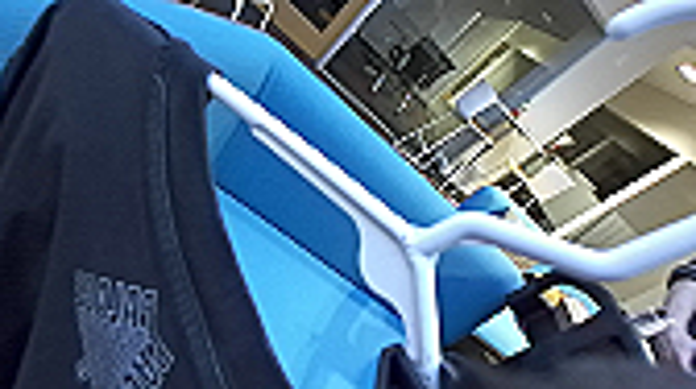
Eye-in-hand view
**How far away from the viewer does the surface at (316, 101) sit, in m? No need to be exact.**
0.84 m

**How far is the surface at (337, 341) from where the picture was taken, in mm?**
842 mm

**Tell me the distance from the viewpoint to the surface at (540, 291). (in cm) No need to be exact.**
96 cm

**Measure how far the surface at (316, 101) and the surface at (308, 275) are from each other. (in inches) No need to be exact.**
16 in

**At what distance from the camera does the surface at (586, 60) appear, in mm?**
3333 mm

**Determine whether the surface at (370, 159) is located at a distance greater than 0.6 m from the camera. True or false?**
true

